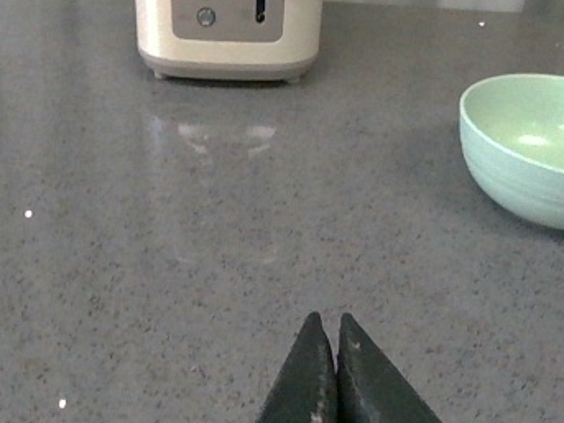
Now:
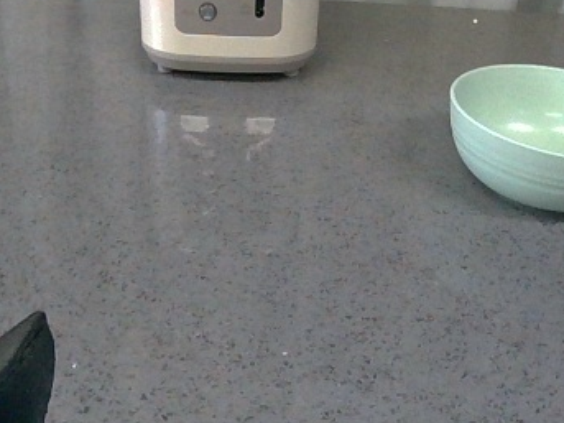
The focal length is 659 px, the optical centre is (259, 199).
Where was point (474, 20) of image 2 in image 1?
[480, 23]
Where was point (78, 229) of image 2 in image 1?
[68, 250]
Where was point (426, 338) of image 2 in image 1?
[436, 372]
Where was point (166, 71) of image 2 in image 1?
[163, 78]
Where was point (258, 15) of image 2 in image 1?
[259, 20]
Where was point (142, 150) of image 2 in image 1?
[137, 163]
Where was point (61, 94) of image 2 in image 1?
[54, 102]
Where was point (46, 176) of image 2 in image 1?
[37, 192]
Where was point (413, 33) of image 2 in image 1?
[418, 37]
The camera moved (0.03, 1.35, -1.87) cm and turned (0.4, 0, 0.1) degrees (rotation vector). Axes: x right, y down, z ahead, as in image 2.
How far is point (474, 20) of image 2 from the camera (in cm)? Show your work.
Same point in image 1: (480, 23)
Lens distortion: small
Corrected for the turn = (480, 23) rotated by (-0.4, 0, -0.1) degrees = (479, 28)
Disparity in y = 28 - 20 = 8 px, too small to triangulate
Estimated depth ≈ 75.0 cm
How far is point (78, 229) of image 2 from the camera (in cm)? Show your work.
Same point in image 1: (68, 250)
Lens distortion: small
Corrected for the turn = (68, 250) rotated by (-0.4, 0, -0.1) degrees = (68, 255)
Disparity in y = 255 - 229 = 26 px
Pixels from centre = 255 - 199 = 56 px
Depth = (focal length × move down - pixels from centre × move ahead) / disparity = (659 × 1.35 - 56 × (-1.87)) / 26 = (889.65 - (-104.72)) / 26 = 994.37 / 26 = 38.2 cm
